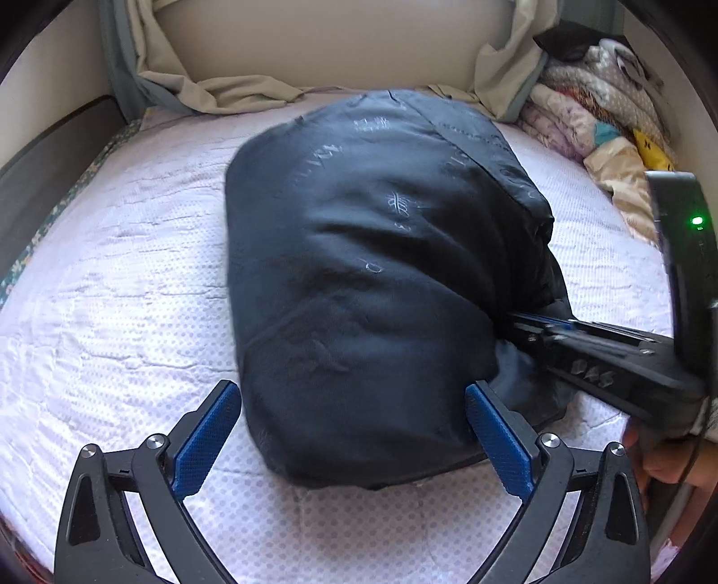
Question: ok so the surface at (211, 505) and the surface at (345, 96), which one is further away from the camera in this shot
Answer: surface at (345, 96)

Question: From where the camera stands, is the surface at (377, 310) or the surface at (479, 185) closer?
Answer: surface at (377, 310)

Question: In this image, is the surface at (333, 378) over 3 in away from the camera? True or false?
Answer: True.

Question: Please tell me the depth of the surface at (377, 255) as seen from the camera. (Unit: inches) Number only.
Answer: 4.5

Question: Report the depth value at the surface at (171, 154). (Unit: inches) Number only.
Answer: 17.3

